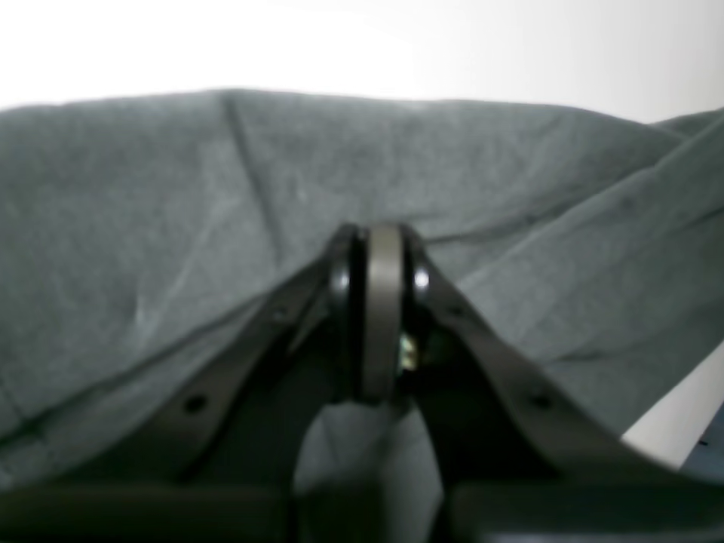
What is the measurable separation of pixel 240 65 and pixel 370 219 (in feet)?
0.18

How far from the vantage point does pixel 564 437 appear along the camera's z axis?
56 millimetres

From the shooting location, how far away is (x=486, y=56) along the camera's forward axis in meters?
0.15

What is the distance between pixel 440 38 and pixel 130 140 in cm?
10.2

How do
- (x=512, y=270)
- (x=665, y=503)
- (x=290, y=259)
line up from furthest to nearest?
(x=512, y=270)
(x=290, y=259)
(x=665, y=503)

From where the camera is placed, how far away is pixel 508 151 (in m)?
0.15

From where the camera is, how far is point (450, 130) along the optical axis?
0.14 meters

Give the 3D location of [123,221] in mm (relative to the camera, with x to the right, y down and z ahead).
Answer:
(-54, -11, 94)

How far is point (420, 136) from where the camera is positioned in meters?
0.13

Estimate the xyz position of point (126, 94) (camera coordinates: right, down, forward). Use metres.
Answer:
(-0.052, -0.039, 0.093)

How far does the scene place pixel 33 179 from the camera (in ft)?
0.28

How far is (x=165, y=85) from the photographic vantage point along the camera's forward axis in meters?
0.10

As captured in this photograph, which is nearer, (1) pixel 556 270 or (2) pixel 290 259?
(2) pixel 290 259

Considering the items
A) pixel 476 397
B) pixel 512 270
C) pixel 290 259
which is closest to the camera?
pixel 476 397

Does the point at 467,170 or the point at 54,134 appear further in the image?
the point at 467,170

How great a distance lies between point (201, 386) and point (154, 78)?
7.3 centimetres

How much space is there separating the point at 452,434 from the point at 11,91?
11.3 centimetres

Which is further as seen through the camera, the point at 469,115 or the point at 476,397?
the point at 469,115

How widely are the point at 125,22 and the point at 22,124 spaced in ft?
0.10

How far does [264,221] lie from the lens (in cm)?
10.9

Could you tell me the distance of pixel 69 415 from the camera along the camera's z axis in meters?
0.09

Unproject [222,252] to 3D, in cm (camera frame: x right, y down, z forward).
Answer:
(-3.5, -0.5, 10.3)

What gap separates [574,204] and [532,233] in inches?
1.09
